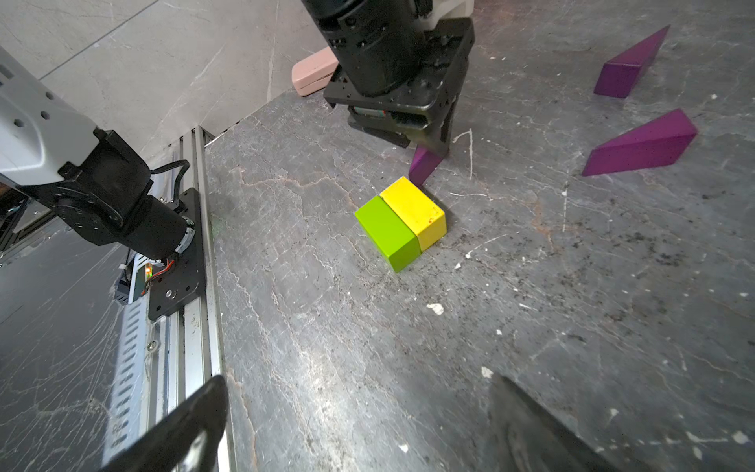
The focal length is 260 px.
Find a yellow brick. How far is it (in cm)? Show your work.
Position in the image: (410, 203)
Edges: (395, 182), (439, 239)
Size in the image = sqrt((439 - 395)**2 + (239 - 182)**2) = 72 px
Actual size ~ 6.4 cm
Distance from the camera = focal length * actual size / size in the image = 260 * 6.4 / 72 = 23.1 cm
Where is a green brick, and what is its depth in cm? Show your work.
Position in the image: (389, 233)
Edges: (366, 203), (411, 261)
Size in the image = sqrt((411 - 366)**2 + (261 - 203)**2) = 73 px
Actual size ~ 6.5 cm
Distance from the camera = focal length * actual size / size in the image = 260 * 6.5 / 73 = 23.2 cm
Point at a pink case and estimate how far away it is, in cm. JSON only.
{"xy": [313, 71], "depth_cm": 44.4}
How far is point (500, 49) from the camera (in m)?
0.349
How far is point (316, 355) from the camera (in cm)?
22.4
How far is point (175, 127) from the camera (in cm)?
55.4
